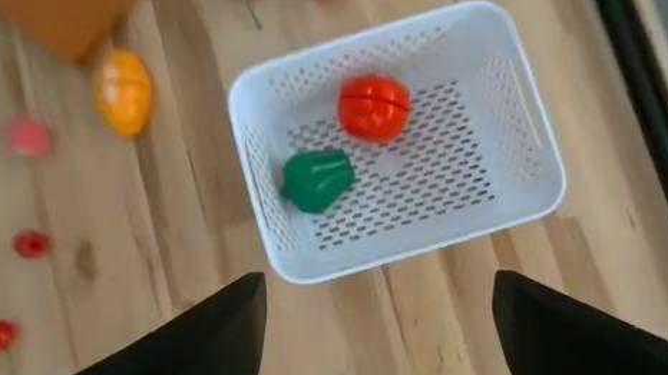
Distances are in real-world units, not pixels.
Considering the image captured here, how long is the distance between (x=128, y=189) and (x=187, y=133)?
70 mm

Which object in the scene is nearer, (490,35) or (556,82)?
(490,35)

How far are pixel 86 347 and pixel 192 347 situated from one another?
383 mm

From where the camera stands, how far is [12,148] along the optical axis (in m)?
0.42

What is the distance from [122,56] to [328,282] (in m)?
0.25

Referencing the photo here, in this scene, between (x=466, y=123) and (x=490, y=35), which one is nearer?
(x=490, y=35)

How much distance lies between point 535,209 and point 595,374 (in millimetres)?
246

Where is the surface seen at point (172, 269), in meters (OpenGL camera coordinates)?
(-0.135, -0.069, -0.388)

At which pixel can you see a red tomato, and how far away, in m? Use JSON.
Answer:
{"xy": [374, 105], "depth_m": 0.339}

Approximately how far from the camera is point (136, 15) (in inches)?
16.74

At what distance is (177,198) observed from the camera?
1.302 feet

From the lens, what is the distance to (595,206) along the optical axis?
0.37m

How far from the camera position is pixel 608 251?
1.183 feet

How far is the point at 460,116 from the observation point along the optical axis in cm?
38.7

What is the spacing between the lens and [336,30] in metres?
0.41

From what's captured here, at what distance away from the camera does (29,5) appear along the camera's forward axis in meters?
0.42

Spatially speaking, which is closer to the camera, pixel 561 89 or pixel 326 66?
pixel 326 66

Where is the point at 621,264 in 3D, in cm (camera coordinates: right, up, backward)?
(22.6, -6.0, -35.8)
